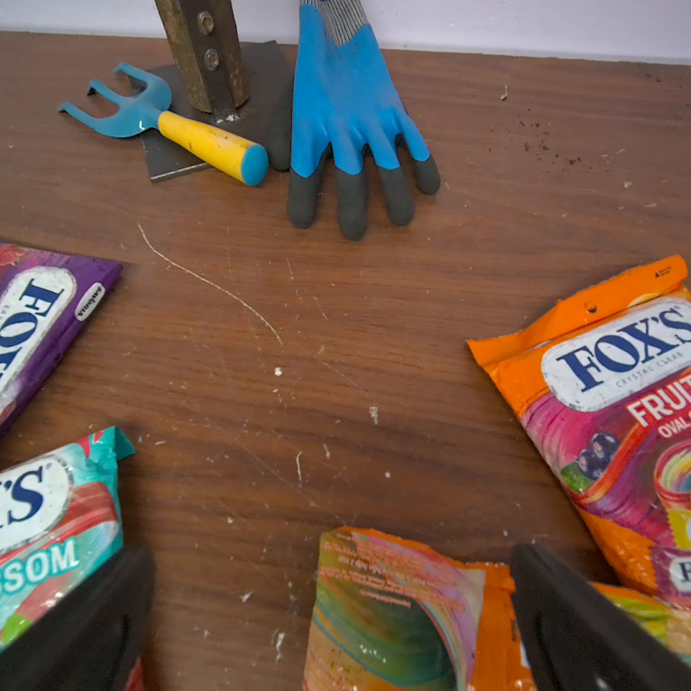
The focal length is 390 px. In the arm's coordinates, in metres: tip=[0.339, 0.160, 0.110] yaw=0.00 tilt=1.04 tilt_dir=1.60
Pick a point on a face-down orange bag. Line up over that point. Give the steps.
Face-down orange bag: at (391, 617)
Going straight down, the gripper lands at: (325, 589)
Offset right in the picture ≈ 0.025 m
Offset up in the picture ≈ -0.009 m
Picture right, in the arm's axes = (cos(yaw), sin(yaw)) = (cos(0.00), sin(0.00)) = (1.000, 0.000)
Picture up, in the arm's axes = (-sin(yaw), cos(yaw)) = (0.000, 1.000)
Move = offset right · picture right + offset up · picture up = 0.025 · (1.000, 0.000) + (-0.009) · (0.000, 1.000) = (0.025, -0.009) m
New position = tip + move = (0.339, 0.160) + (0.025, -0.009) = (0.364, 0.151) m
Distance to move = √(0.025² + (-0.009)²) = 0.027 m
Already lined up (within 0.02 m)? 0.027 ≥ 0.02, so no
